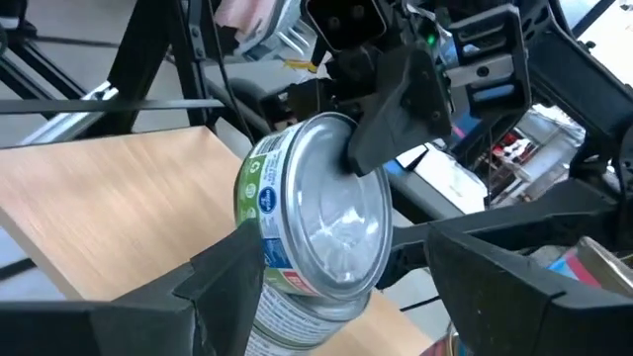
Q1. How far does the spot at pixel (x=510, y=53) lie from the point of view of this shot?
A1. 6.8 in.

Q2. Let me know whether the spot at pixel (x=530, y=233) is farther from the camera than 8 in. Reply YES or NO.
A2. YES.

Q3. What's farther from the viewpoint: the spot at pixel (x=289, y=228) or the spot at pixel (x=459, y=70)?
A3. The spot at pixel (x=459, y=70).

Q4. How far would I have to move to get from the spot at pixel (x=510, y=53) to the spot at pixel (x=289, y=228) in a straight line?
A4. 6.1 in.

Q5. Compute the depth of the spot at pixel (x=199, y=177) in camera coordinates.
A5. 10.7 in.

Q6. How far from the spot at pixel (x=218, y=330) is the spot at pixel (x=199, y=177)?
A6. 8.8 in.

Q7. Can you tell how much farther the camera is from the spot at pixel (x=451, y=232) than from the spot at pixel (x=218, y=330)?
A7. 1.0 in.

